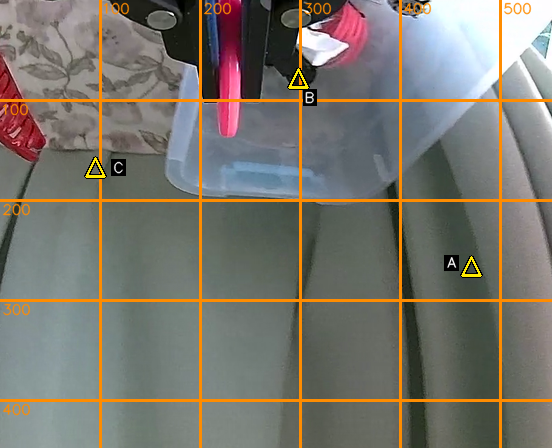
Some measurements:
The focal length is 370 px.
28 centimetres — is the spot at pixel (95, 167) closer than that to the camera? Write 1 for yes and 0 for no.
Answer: 0
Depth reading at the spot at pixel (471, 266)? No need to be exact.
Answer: 32 centimetres
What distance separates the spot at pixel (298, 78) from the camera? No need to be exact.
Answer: 37 centimetres
